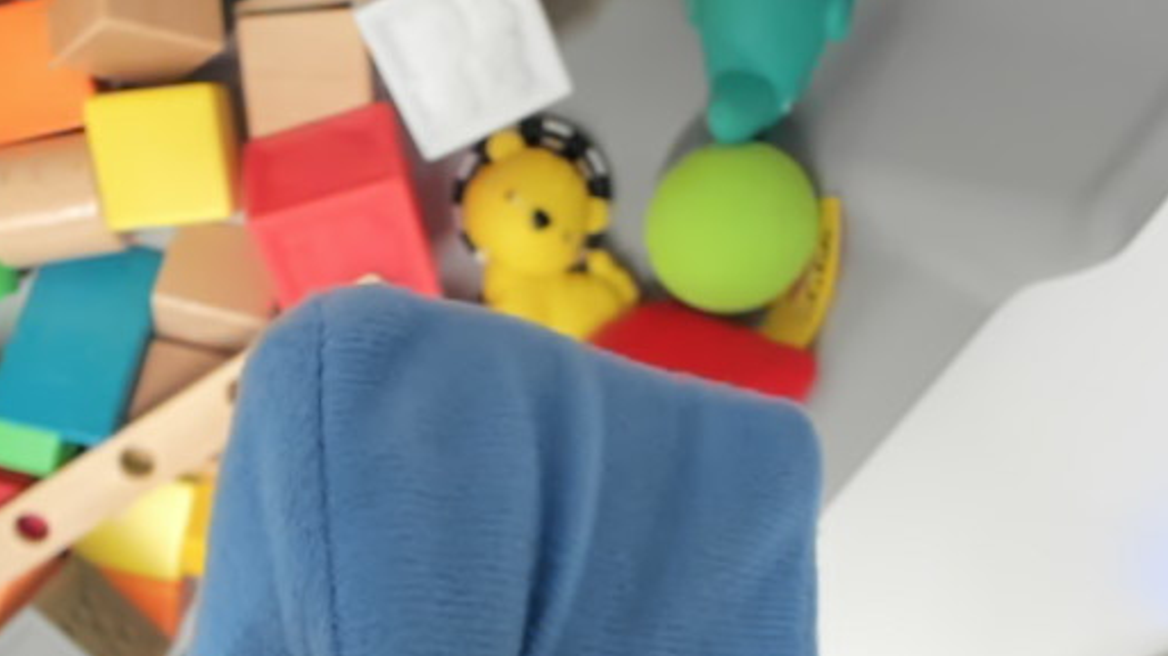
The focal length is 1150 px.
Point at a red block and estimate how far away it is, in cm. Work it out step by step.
Position in the image: (335, 219)
Endpoints: (255, 238), (416, 196)
Size in pixels = √((416 − 255)² + (238 − 196)²) = 166 px
Physical size ≈ 5.6 cm
Distance = focal length × physical size / size in pixels = 1150 × 5.6 / 166 = 38.8 cm
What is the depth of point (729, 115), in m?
0.394
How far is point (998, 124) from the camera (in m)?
0.398
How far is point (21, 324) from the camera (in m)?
0.430
